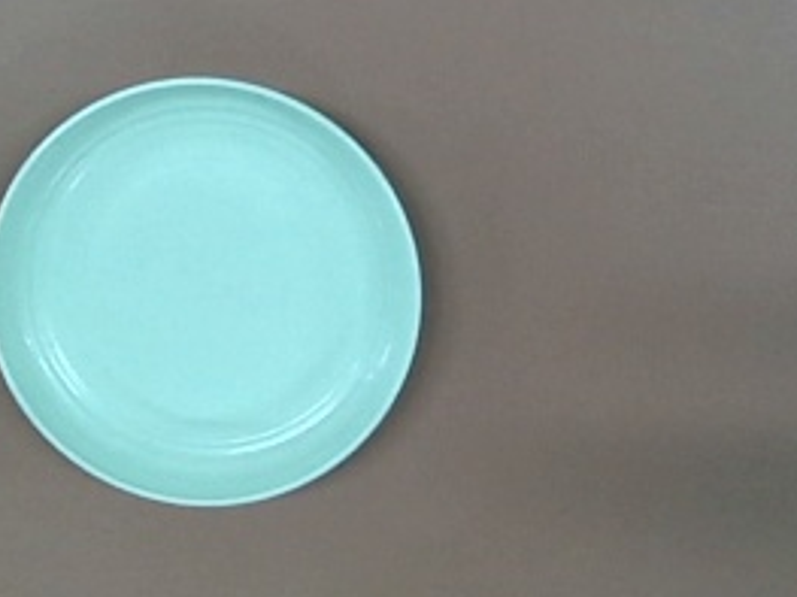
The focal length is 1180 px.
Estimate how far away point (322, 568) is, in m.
0.574
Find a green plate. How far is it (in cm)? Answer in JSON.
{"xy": [204, 289], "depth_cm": 54.9}
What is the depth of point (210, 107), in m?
0.527
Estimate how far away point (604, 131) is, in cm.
53.5
